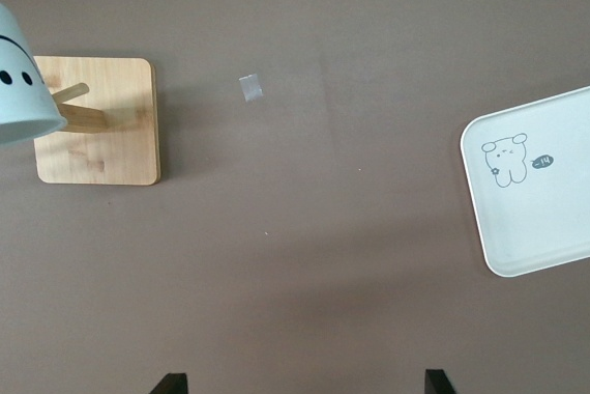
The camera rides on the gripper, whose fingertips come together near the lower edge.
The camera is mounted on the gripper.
Check: the white smiley-face mug @ [31, 115] lies to the left of the end effector?
Yes
From this vantage point, how far off is the white smiley-face mug @ [31, 115]?
275 mm
